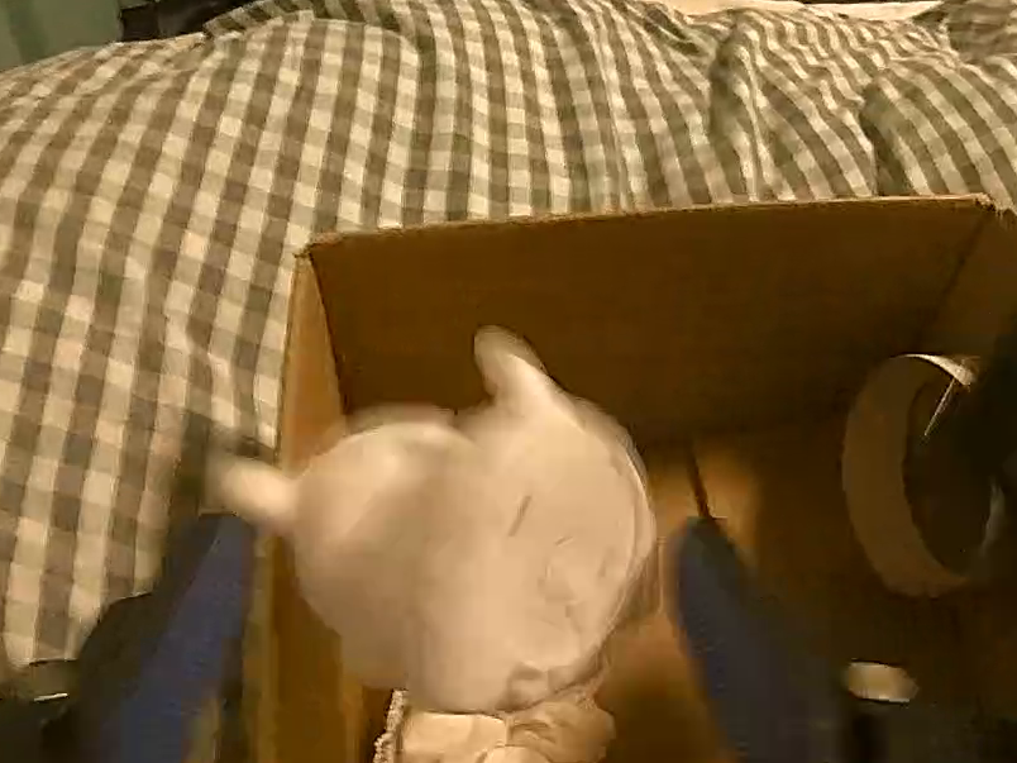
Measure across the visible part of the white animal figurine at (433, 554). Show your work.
Real size ≈ 4.7 cm
Edges: (316, 613), (634, 454)
Apparent size = √((634 − 316)² + (613 − 454)²) = 356 px
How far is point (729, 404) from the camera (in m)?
0.256
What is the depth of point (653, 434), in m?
0.265
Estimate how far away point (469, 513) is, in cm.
8.7
